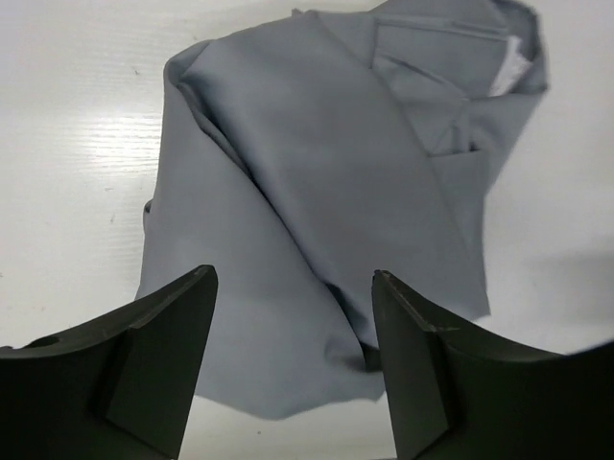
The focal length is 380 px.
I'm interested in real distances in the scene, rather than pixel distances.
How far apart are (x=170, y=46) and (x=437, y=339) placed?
0.960ft

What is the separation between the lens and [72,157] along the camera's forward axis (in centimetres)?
29.7

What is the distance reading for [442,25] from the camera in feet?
0.945

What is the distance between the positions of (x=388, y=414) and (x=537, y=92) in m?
0.331

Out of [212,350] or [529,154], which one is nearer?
[212,350]

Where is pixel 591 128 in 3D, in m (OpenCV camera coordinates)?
(0.249, -0.092, 0.326)

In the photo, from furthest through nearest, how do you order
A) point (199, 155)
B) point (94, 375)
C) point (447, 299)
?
point (447, 299)
point (199, 155)
point (94, 375)

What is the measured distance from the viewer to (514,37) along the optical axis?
0.299 meters

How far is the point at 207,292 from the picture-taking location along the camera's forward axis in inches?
5.43

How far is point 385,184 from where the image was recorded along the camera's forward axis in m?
0.270

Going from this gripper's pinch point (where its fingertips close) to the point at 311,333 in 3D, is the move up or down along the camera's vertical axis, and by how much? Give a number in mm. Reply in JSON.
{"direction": "down", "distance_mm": 53}

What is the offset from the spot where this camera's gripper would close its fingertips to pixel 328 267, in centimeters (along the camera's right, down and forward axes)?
(2.1, 0.7, 10.9)

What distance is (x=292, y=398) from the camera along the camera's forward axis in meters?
0.273

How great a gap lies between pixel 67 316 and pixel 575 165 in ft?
1.547

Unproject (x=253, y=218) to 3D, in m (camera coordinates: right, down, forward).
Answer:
(-0.035, -0.010, 0.252)

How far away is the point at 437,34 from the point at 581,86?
137 mm

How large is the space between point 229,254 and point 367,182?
10.8 centimetres

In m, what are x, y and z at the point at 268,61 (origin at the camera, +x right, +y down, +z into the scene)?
(-0.026, -0.116, 0.253)

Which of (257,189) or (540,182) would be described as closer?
(257,189)

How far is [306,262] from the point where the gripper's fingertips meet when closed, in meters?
0.110

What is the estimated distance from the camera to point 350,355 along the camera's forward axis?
277mm

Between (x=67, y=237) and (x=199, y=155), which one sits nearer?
(x=199, y=155)

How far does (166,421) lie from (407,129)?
0.797ft

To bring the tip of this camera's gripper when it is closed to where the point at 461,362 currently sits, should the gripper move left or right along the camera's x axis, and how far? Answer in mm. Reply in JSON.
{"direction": "right", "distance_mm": 32}

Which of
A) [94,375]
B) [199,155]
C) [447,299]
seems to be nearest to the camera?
[94,375]

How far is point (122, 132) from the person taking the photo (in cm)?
29.6

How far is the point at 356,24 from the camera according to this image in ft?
0.923
